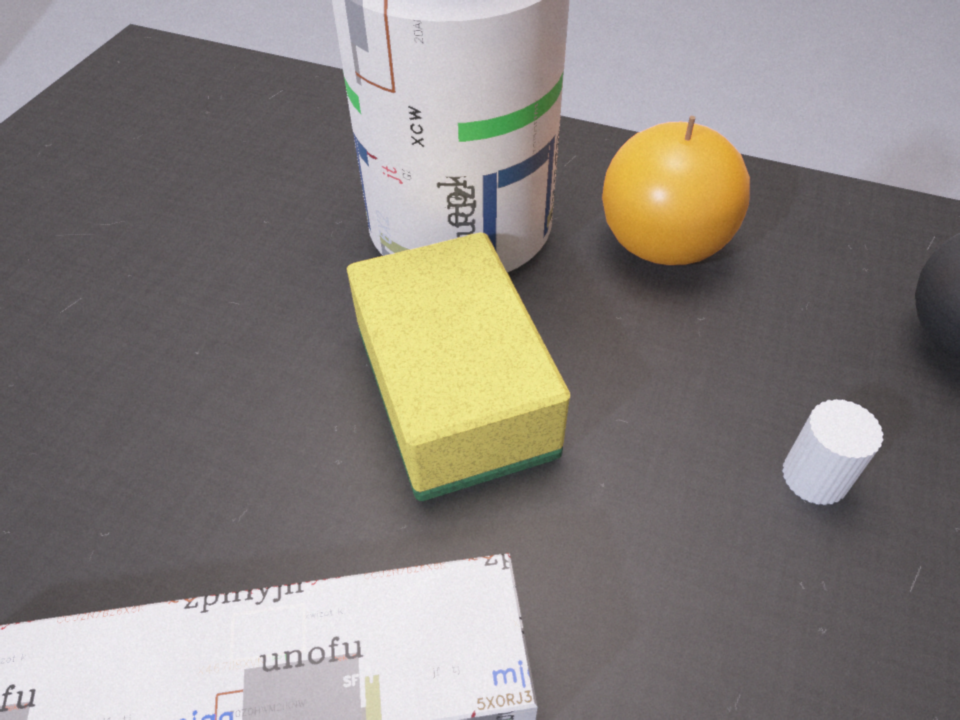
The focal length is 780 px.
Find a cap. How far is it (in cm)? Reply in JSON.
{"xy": [832, 451], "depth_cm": 25.5}
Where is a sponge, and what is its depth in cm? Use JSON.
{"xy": [458, 365], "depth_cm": 26.9}
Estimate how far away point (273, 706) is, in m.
0.202
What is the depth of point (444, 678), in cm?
20.6
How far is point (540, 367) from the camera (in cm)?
26.8
